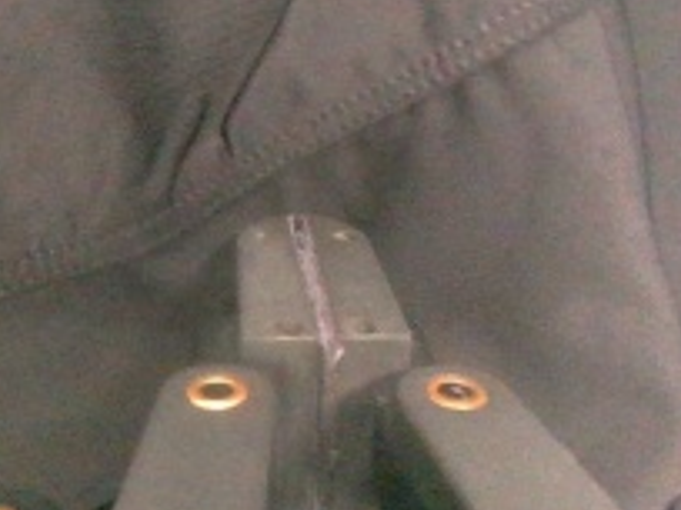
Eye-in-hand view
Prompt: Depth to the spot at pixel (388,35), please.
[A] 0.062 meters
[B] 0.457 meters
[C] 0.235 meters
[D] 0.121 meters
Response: D

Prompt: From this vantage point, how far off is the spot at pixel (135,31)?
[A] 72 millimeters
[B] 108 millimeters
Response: B

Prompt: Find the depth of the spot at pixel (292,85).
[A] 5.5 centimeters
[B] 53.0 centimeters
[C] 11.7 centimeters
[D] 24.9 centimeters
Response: C

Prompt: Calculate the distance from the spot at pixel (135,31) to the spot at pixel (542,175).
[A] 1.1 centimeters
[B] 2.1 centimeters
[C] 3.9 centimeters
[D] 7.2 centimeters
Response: D

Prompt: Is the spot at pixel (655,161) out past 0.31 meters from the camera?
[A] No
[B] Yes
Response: A

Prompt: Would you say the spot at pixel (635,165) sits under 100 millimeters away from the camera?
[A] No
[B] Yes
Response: A

